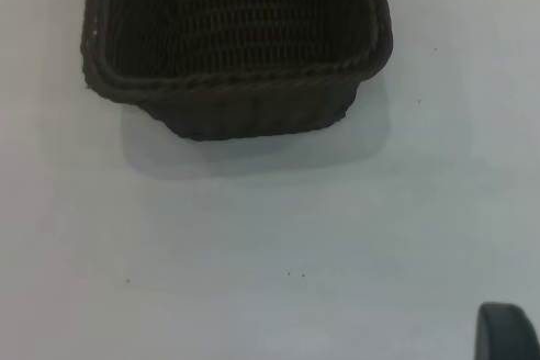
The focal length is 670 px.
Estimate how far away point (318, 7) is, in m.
0.560
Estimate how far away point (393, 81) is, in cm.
54.7
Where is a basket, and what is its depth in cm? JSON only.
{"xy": [239, 26], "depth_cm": 54.6}
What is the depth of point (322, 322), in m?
0.442
